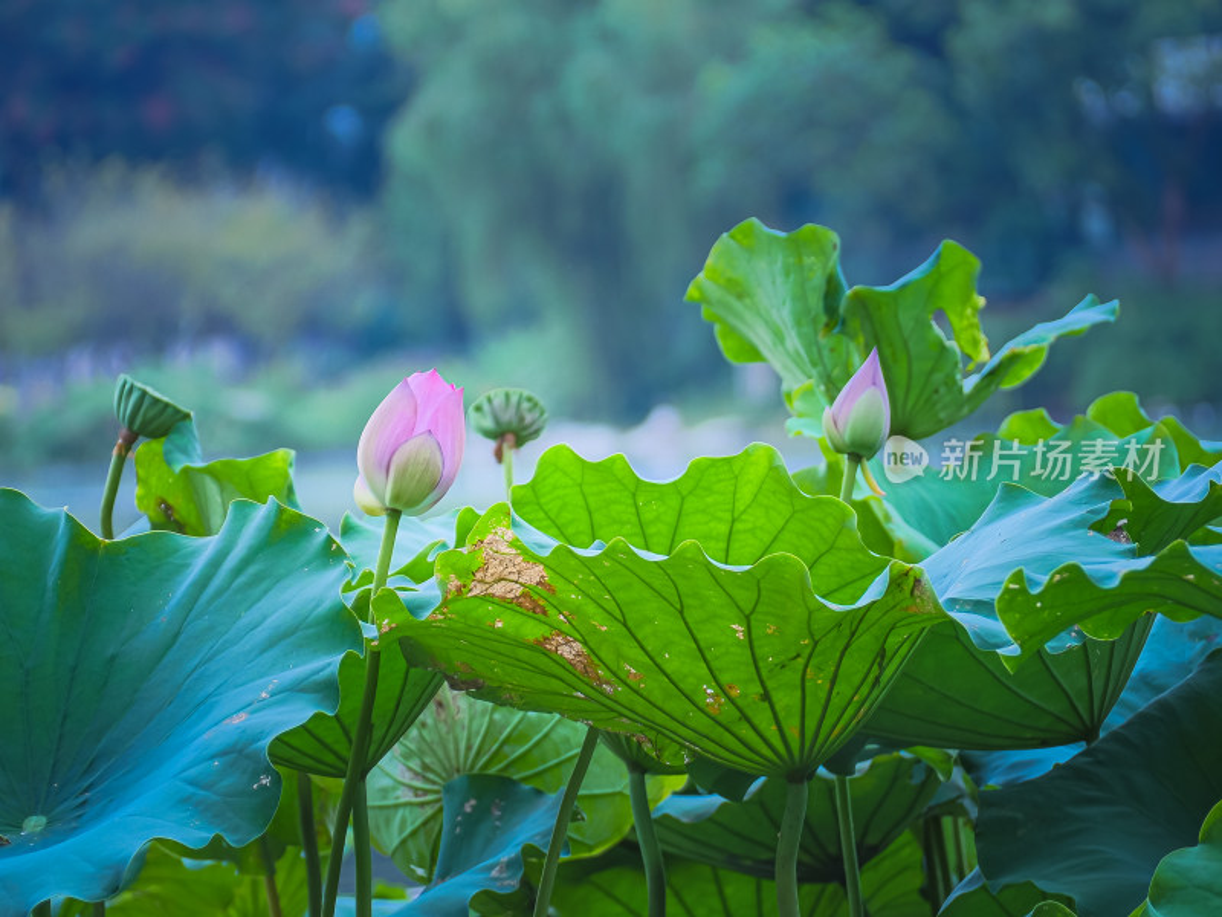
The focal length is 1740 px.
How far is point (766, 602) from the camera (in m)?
1.029
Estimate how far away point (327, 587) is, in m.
1.148
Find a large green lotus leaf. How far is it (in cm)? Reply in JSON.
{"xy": [672, 644], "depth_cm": 106.0}
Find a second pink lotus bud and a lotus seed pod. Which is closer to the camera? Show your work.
Second pink lotus bud: at (411, 447), depth: about 117.1 cm
Lotus seed pod: at (509, 416), depth: about 148.3 cm
Depths: 117.1 < 148.3
Closer: second pink lotus bud
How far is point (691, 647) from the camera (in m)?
1.058
